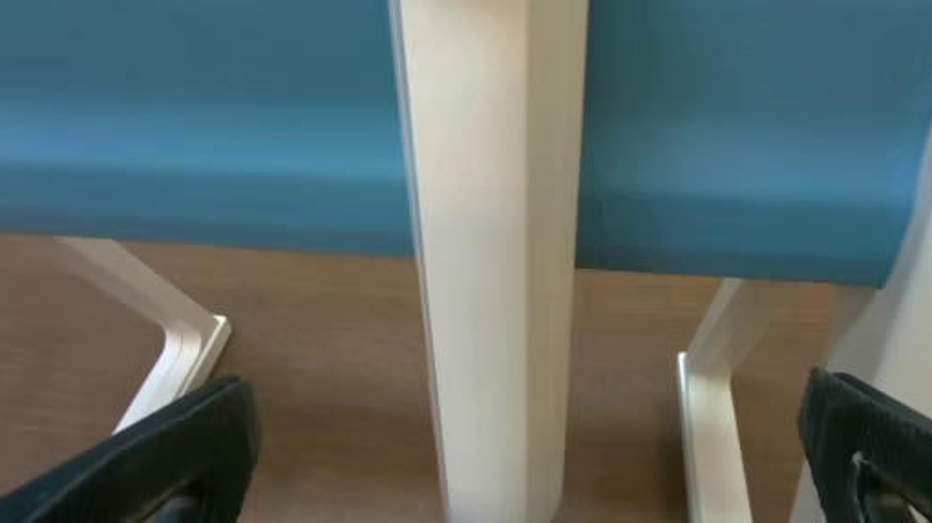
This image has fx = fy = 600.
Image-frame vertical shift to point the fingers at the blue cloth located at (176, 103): Up.
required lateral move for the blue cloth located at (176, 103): Left.
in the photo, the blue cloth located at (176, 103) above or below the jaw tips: Above.
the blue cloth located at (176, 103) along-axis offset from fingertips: 1.6 in.
